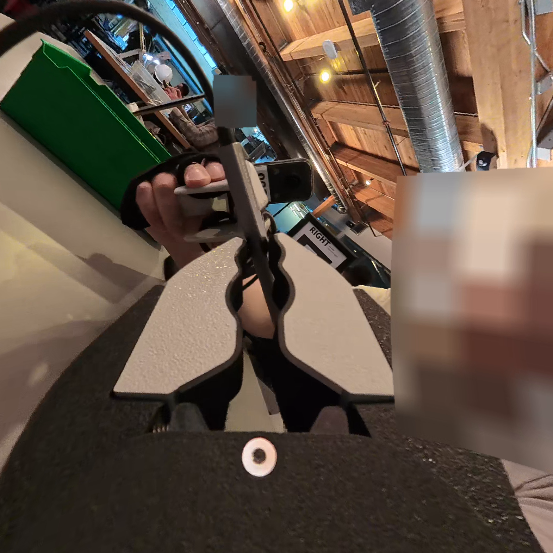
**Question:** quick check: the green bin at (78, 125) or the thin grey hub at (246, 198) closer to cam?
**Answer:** The thin grey hub.

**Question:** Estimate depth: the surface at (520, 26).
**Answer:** Roughly 1.93 m.

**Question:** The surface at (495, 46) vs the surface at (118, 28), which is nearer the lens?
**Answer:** The surface at (495, 46).

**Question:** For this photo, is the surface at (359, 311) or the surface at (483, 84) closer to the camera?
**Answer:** The surface at (359, 311).

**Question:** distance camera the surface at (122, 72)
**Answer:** Roughly 1.47 m.

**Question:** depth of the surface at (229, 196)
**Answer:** Roughly 0.25 m.

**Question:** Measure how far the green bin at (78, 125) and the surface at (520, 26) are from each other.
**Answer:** Roughly 2.92 m.

